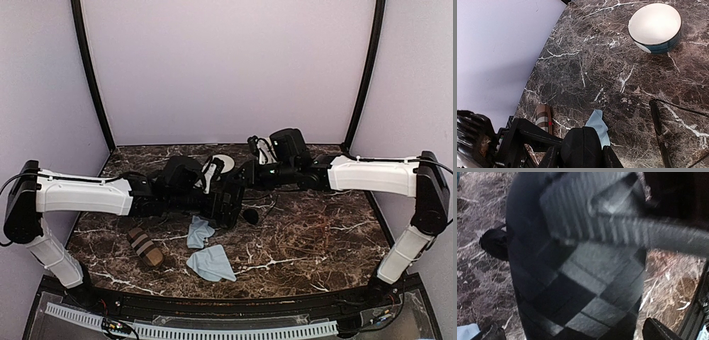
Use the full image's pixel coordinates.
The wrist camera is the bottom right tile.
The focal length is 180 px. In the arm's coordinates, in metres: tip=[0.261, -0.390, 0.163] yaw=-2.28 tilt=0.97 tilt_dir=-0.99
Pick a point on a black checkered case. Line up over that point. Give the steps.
Black checkered case: pixel (580, 288)
Where the gripper would land: (574, 331)
Error right in the image ≈ -0.013 m (measured parallel to the ground, though from here the point appears right of the landing spot)
Error up in the image ≈ 0.018 m
Image right, in the arm's axes = (cos(yaw), sin(yaw)) = (cos(-2.28), sin(-2.28)) = (-0.651, -0.759)
Image up, in the arm's axes = (-sin(yaw), cos(yaw)) = (0.759, -0.651)
Move = error right × image right + error up × image up = -0.013 × (-0.651, -0.759) + 0.018 × (0.759, -0.651) = (0.022, -0.002) m
Goal = tip + move = (0.261, -0.390) + (0.022, -0.002) = (0.283, -0.392) m
Length of the move = √(0.022² + (-0.002)²) = 0.022 m
Lined up already (within 0.02 m)? 0.022 ≥ 0.02, so no
